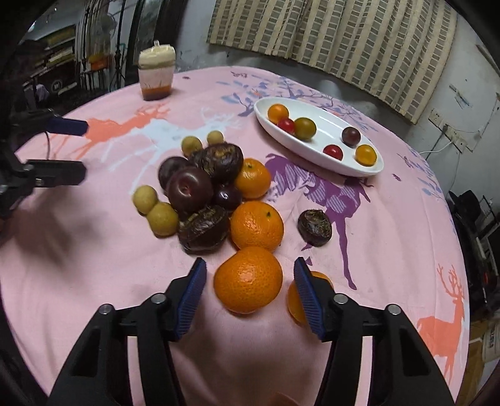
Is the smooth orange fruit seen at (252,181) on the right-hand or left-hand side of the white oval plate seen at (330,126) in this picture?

left

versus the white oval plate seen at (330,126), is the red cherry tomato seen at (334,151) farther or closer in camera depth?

closer

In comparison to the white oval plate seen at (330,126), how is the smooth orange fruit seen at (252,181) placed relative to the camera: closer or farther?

closer

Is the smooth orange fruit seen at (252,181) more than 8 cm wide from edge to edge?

no

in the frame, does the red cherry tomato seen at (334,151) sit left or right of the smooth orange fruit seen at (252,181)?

right

